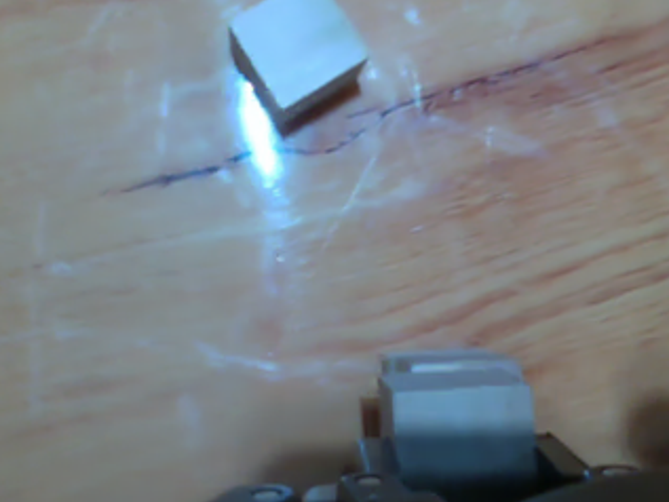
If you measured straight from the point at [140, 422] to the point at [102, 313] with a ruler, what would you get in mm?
roughly 36 mm
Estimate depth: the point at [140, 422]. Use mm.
roughly 297 mm
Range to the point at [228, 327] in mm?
roughly 299 mm
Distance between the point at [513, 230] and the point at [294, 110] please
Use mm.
roughly 80 mm
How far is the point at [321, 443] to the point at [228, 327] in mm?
roughly 47 mm
